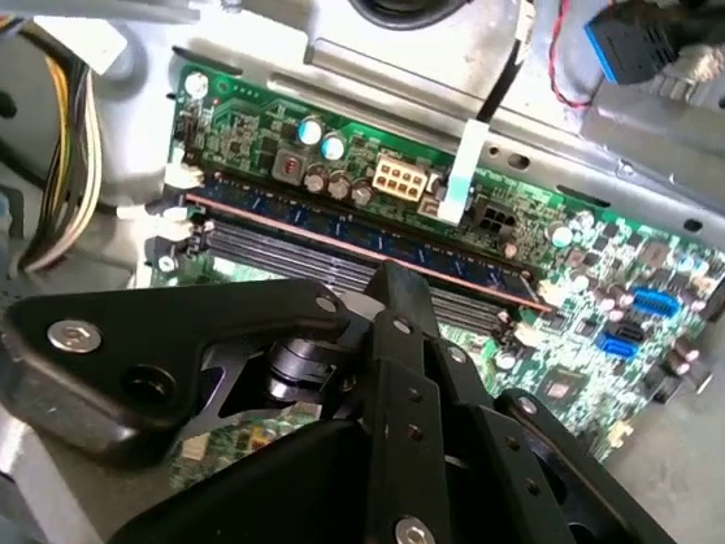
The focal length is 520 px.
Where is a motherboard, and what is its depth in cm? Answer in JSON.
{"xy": [580, 305], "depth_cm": 23.1}
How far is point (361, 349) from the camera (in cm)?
11.1
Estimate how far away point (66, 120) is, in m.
0.189
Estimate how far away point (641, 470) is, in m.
0.255
